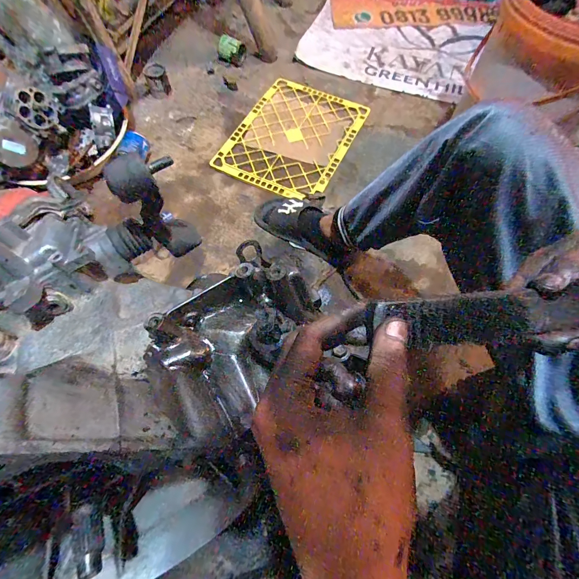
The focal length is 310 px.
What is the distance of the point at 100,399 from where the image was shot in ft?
0.656

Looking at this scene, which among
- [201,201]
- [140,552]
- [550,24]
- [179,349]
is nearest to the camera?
[179,349]

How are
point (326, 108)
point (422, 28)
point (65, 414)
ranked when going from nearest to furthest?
point (65, 414) < point (326, 108) < point (422, 28)

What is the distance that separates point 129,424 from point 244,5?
119.6 centimetres

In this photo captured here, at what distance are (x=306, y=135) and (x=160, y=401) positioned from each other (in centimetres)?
87.0

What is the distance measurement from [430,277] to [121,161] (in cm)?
83.3

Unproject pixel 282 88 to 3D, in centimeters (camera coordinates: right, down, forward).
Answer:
(-2.3, -63.3, 99.0)

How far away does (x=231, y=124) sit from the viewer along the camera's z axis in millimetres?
940

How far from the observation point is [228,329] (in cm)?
30.0

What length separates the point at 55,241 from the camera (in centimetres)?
29.8

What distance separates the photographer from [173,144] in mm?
902

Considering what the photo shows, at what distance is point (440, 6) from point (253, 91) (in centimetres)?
86.8

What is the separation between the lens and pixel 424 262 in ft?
2.521

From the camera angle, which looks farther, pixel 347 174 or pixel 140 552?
pixel 347 174

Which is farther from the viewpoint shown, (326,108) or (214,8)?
(214,8)

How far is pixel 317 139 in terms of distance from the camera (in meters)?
0.911

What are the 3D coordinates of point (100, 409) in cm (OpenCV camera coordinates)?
(-11.7, 7.4, 19.4)

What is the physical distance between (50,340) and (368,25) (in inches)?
55.68

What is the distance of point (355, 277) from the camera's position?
0.753m

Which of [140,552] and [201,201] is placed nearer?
[140,552]

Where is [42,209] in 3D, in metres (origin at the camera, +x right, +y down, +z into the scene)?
(-0.250, -0.081, 0.318)

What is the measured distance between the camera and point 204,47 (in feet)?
3.501

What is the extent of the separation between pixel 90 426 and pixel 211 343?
0.400 feet
